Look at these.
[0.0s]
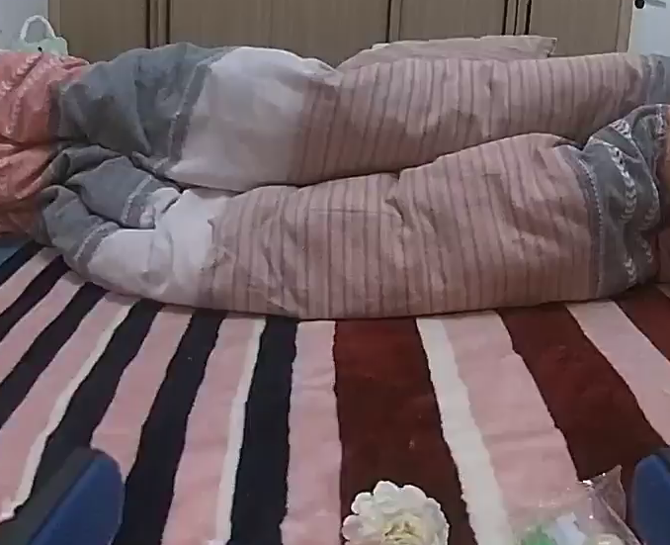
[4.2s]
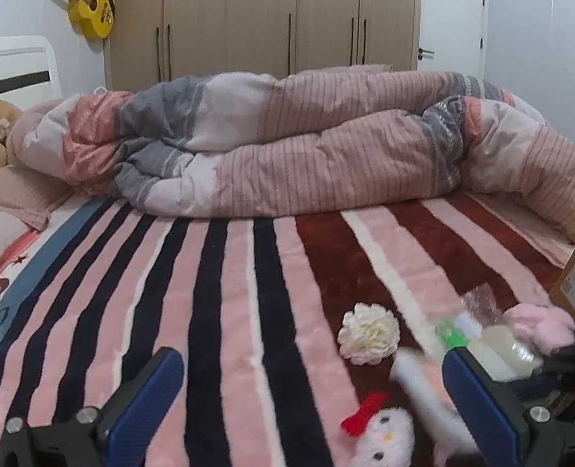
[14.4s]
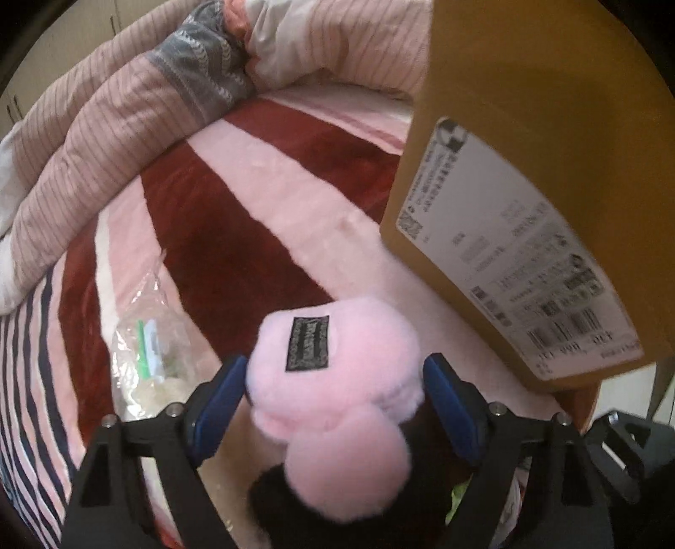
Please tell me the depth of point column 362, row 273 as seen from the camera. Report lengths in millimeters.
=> 156 millimetres
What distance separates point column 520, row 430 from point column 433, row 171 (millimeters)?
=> 102 millimetres
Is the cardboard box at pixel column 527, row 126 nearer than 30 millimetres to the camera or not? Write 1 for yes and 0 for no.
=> 0
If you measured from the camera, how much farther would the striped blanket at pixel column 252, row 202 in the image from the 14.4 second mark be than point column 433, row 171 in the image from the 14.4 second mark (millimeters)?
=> 87 millimetres
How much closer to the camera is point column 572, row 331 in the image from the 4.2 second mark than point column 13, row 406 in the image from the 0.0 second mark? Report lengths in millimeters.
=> 237 millimetres
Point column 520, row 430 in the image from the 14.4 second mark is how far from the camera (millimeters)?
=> 56 millimetres
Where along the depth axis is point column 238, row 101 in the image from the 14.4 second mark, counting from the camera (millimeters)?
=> 298 millimetres
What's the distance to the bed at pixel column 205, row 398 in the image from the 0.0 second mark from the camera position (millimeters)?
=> 448 millimetres
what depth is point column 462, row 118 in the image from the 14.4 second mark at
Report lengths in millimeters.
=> 67 millimetres
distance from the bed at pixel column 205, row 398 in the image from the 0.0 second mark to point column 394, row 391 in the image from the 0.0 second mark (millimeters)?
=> 144 millimetres
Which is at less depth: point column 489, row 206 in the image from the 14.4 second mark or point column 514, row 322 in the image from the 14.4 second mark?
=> point column 489, row 206 in the image from the 14.4 second mark
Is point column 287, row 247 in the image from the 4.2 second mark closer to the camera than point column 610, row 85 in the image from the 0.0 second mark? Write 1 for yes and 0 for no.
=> 1
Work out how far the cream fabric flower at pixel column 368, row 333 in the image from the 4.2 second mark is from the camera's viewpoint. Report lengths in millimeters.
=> 238 millimetres
